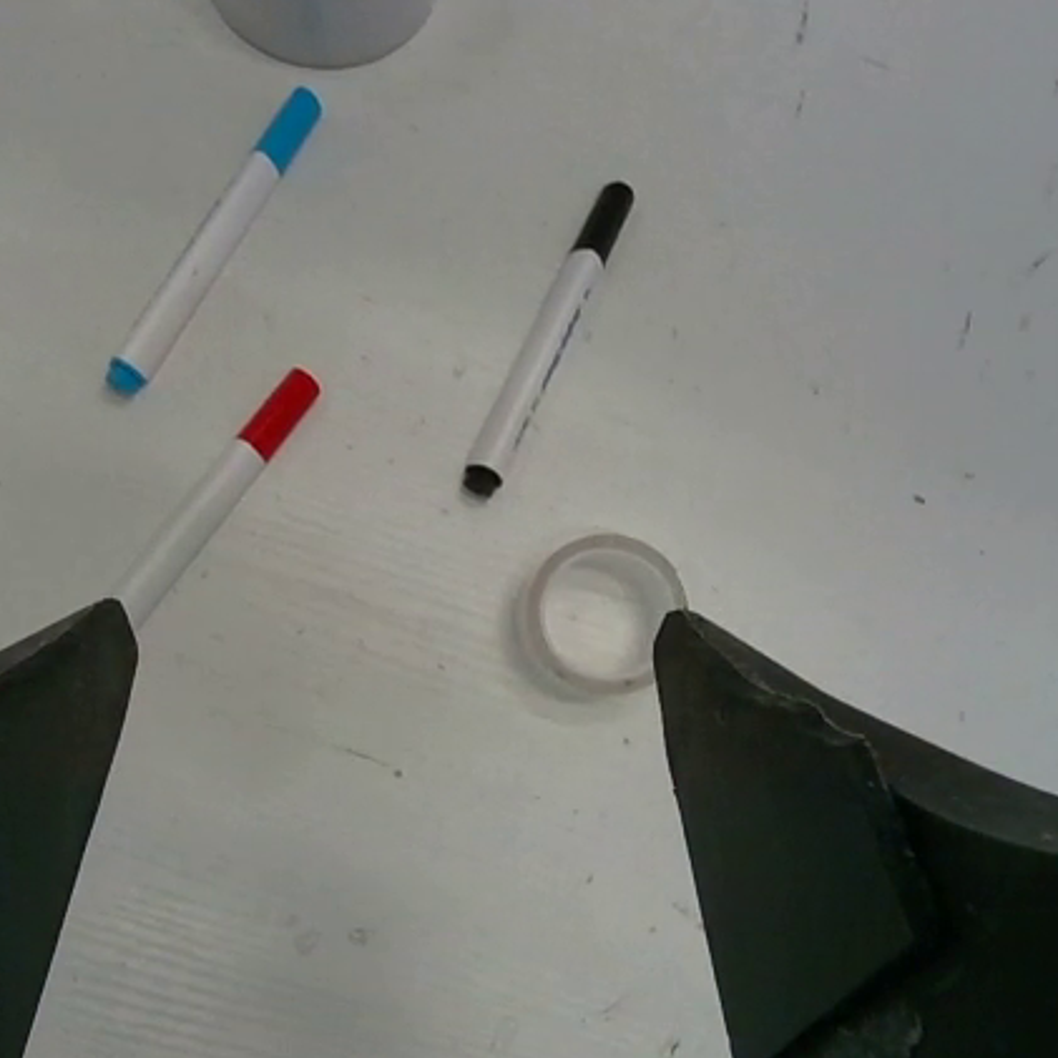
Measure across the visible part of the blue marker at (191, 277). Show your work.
True span ≈ 12.3 cm
Opposite edges: (118, 390), (312, 94)
Apparent span = sqrt((312 - 118)^2 + (390 - 94)^2) = 354 px
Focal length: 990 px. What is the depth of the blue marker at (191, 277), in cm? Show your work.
Distance = focal length * true span / apparent span = 990 * 12.3 / 354 = 34.4 cm
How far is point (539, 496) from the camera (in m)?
0.324
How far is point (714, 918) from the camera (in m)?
0.121
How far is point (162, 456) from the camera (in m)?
0.313
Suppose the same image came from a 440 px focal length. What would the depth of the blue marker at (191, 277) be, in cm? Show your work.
Distance = focal length * true span / apparent span = 440 * 12.3 / 354 = 15.3 cm
